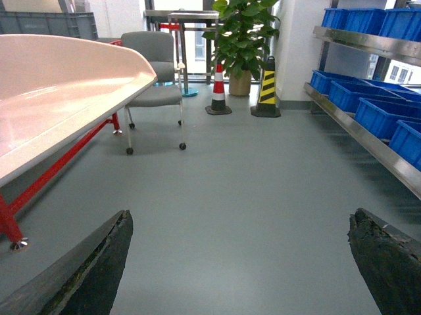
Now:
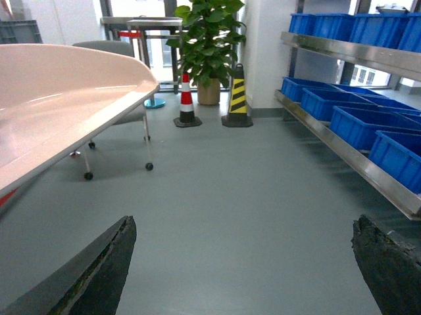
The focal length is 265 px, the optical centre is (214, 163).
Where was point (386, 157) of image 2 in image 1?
[405, 144]
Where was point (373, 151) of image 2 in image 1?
[393, 139]
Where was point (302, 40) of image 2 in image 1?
[334, 34]
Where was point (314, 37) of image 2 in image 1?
[346, 31]
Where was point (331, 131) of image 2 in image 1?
[355, 122]
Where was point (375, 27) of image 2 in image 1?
[404, 22]
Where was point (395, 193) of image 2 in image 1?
[410, 178]
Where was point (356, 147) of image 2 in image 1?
[377, 136]
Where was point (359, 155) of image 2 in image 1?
[380, 144]
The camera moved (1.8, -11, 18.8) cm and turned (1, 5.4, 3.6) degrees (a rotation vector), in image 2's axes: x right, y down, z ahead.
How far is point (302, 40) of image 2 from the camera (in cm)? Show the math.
Match in image 1: (334, 34)
Lens distortion: small
With the camera's turn undone = (334, 34) rotated by (-1, -5.4, -3.6) degrees = (297, 38)
Parallax in x = 297 - 302 = -5 px, too small to triangulate
Depth by eye ~ 222.7 cm
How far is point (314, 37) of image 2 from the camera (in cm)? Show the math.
Match in image 1: (346, 31)
Lens distortion: small
With the camera's turn undone = (346, 31) rotated by (-1, -5.4, -3.6) degrees = (307, 35)
Parallax in x = 307 - 314 = -7 px, too small to triangulate
Depth by eye ~ 202.4 cm
